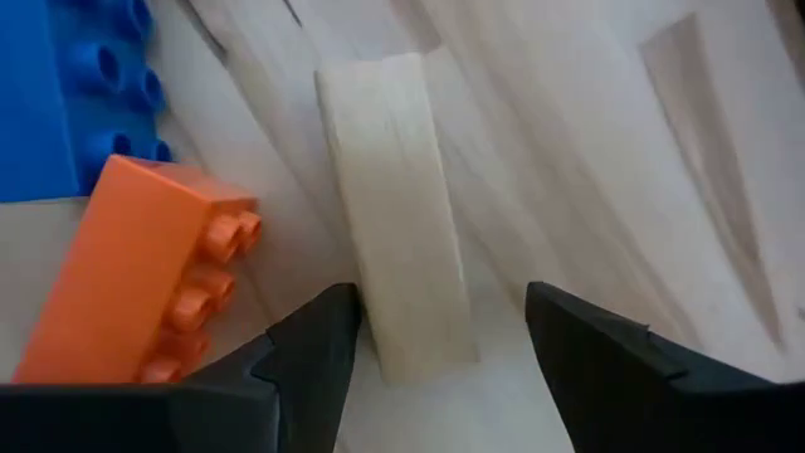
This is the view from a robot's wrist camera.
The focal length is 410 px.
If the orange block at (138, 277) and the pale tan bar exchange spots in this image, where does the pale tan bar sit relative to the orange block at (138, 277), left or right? left
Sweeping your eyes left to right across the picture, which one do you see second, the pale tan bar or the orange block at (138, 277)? the pale tan bar
